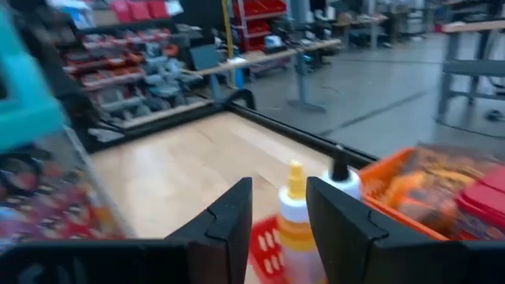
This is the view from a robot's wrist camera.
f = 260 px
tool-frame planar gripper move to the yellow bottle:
right: 1.0 inches and down: 3.8 inches
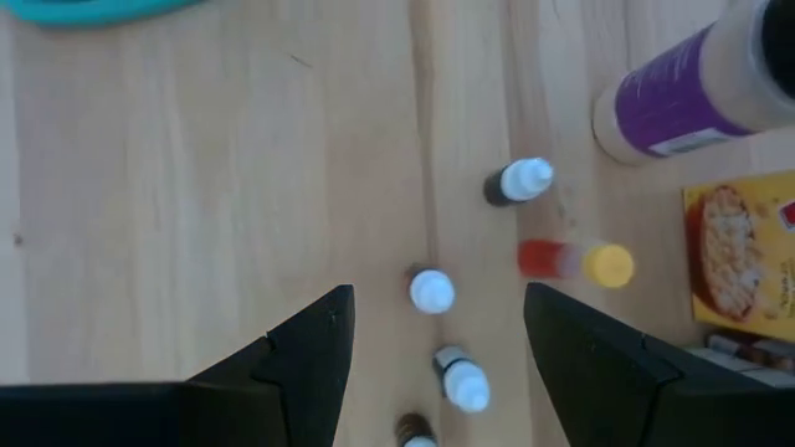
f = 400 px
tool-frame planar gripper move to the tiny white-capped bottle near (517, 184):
right: 1.5 inches and up: 0.6 inches
